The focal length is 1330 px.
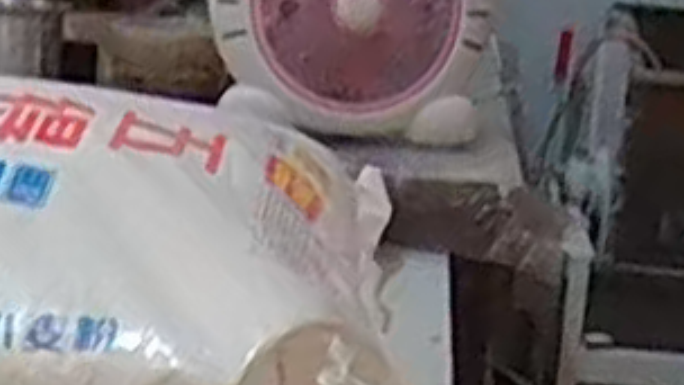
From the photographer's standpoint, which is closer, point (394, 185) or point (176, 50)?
point (394, 185)

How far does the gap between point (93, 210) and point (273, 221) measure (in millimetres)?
113

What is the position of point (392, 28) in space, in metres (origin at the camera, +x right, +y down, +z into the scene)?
(0.048, -0.156, 1.263)

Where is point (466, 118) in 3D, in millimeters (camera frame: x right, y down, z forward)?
(123, -73, 1307)

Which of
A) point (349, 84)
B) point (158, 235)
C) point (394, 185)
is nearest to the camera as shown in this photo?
point (158, 235)

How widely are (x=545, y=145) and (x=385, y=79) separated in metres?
1.426

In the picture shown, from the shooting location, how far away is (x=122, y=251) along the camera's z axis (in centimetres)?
78.9

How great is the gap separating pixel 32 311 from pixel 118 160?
0.140 m

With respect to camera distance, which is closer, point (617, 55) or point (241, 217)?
point (241, 217)

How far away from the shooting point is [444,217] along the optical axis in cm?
116.4

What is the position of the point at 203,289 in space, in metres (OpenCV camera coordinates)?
(-0.079, 0.055, 0.777)

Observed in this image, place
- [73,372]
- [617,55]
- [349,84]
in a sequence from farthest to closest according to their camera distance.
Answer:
1. [617,55]
2. [349,84]
3. [73,372]

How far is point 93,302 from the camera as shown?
0.757 m

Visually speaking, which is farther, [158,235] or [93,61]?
[93,61]

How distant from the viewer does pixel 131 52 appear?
4.328 ft

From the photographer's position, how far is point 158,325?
752 millimetres

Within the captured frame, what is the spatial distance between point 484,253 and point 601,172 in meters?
1.279

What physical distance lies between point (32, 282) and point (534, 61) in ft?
6.964

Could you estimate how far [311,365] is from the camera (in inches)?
29.07

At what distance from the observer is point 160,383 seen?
0.713 meters

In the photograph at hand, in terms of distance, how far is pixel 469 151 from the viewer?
1.231 m

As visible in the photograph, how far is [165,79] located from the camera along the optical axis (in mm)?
1326

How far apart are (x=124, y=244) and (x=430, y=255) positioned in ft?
1.409
